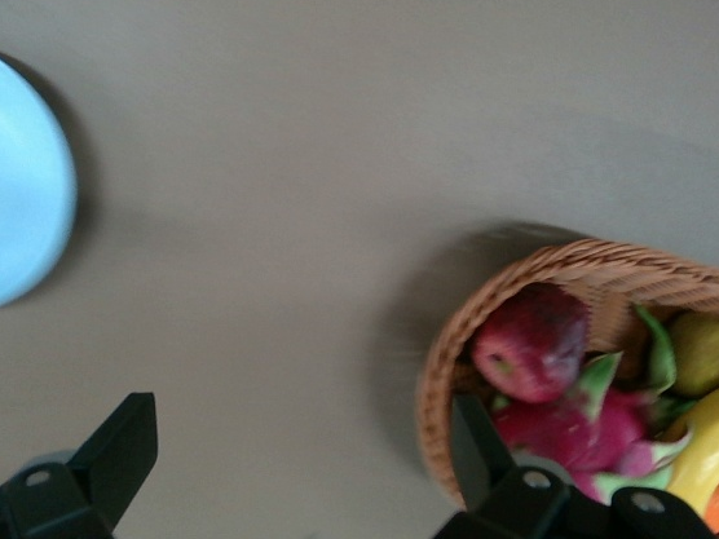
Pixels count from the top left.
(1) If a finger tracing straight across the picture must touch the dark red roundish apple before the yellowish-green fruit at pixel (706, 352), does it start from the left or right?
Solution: Left
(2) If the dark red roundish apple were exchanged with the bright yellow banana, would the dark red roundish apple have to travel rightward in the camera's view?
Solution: Yes
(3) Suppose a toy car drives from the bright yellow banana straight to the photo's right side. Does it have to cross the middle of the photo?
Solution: No
